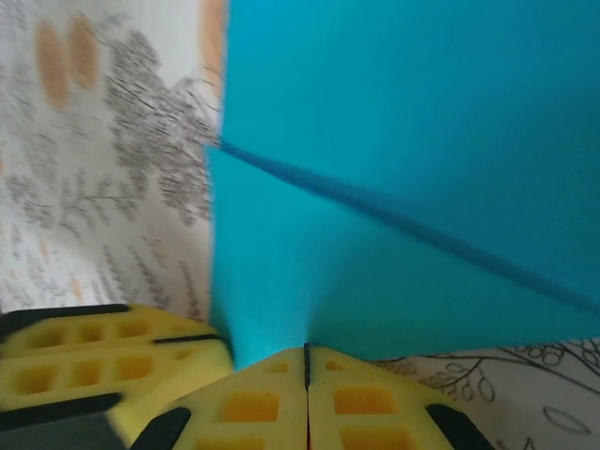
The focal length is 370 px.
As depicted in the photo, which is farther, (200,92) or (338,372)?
(200,92)

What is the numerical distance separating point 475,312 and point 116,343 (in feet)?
0.33

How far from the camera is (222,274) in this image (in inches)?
4.64

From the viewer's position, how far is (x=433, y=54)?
63 millimetres

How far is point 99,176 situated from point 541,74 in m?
0.17

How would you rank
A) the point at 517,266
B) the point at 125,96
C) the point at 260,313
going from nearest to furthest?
the point at 517,266 < the point at 260,313 < the point at 125,96

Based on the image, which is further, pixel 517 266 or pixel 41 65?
pixel 41 65

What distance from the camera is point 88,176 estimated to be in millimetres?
178

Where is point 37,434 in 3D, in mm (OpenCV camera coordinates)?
(-60, 47, 82)

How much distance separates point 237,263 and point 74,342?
55 mm

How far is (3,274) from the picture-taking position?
40.1cm

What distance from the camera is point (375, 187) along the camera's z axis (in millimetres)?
76

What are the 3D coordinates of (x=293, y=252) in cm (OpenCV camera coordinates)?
(-0.2, 0.7, 9.4)

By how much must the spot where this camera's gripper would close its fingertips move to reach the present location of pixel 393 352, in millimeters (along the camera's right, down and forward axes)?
(19, -7, -12)

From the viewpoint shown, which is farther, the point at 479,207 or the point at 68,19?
the point at 68,19

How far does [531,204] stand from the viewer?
0.190 ft

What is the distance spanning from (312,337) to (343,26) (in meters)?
0.07

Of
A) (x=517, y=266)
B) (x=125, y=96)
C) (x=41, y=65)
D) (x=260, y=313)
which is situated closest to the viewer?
(x=517, y=266)

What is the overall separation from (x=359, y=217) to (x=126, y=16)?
11.2cm

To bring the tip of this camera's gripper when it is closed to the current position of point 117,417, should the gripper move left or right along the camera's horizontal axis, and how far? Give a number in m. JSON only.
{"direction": "left", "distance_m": 0.046}

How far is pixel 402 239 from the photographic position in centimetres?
7.4

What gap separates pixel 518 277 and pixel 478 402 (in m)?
0.03

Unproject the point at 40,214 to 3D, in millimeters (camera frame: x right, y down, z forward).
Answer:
(-181, -7, 250)

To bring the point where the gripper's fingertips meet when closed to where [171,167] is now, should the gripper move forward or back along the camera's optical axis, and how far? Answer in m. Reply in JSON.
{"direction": "forward", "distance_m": 0.033}

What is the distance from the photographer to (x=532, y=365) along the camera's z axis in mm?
64

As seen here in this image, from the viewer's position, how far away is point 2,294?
1.432 feet

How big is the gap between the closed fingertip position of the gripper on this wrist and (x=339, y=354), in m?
0.01
